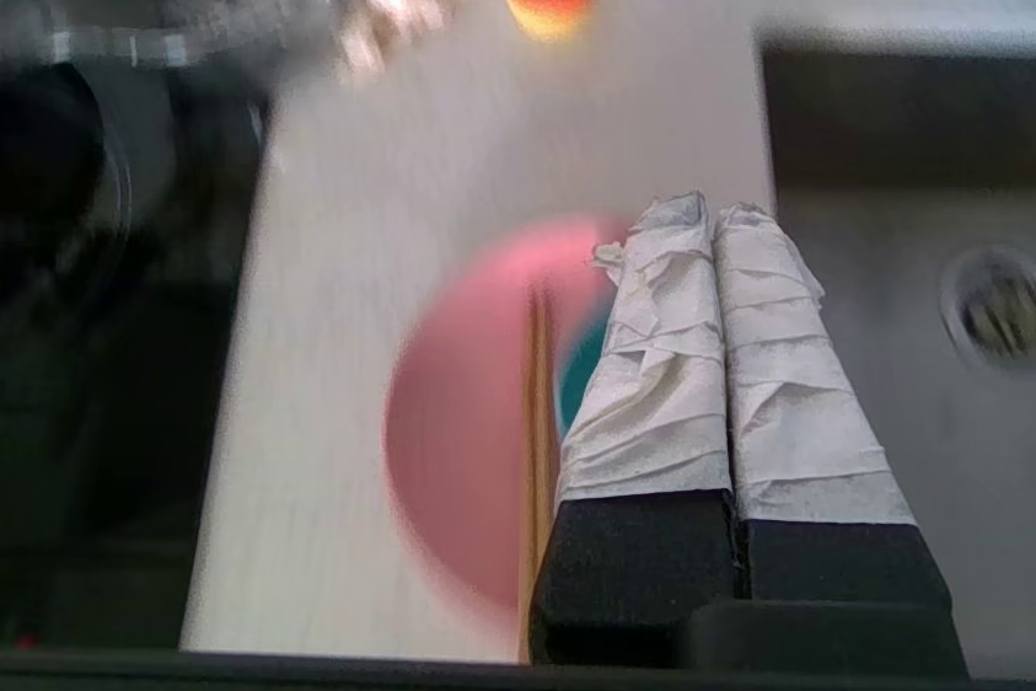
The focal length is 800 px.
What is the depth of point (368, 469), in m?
0.394
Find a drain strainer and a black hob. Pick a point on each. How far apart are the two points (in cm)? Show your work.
Drain strainer: at (1008, 310), depth ≈ 66.9 cm
Black hob: at (41, 228), depth ≈ 43.1 cm
Offset in the image plane ≈ 64.3 cm
Depth offset = 66.9 − 43.1 = 23.8 cm
Distance = √(offset in the image plane² + depth offset²) = √(64.3² + 23.8²) = 68.6 cm
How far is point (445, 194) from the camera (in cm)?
45.7
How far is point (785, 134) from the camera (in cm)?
61.5
